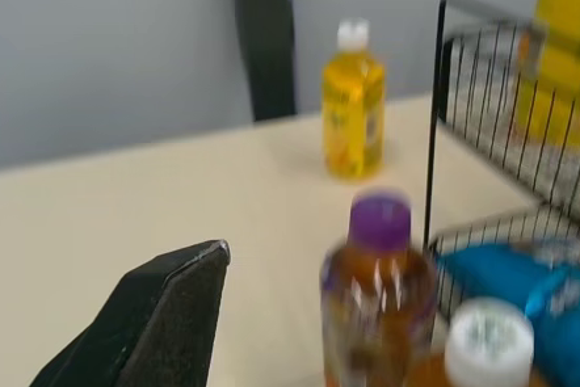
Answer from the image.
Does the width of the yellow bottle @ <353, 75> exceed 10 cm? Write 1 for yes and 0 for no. 0
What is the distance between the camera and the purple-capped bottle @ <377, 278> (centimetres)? 24.9
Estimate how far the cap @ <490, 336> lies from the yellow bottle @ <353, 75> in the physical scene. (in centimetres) 35.0
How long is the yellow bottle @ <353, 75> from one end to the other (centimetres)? 15.4
